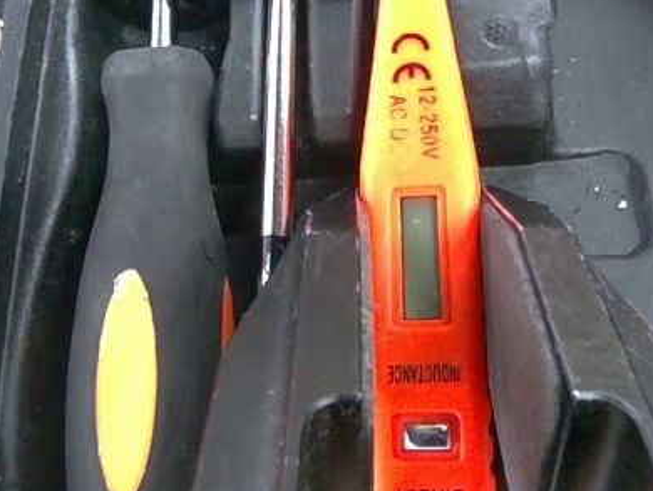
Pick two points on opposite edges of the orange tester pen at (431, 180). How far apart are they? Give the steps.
True size ≈ 1.6 cm
Endpoints: (359, 184), (479, 178)
Size in pixels = √((479 − 359)² + (184 − 178)²) = 120 px
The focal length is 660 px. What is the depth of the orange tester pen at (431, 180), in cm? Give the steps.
Distance from the camera = focal length × true size / size in pixels = 660 × 1.6 / 120 = 8.8 cm
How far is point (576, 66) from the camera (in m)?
0.117
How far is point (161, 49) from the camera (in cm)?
10.5
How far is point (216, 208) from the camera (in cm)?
10.6
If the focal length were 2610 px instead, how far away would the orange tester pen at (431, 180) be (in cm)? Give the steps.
Distance from the camera = focal length × true size / size in pixels = 2610 × 1.6 / 120 = 34.8 cm
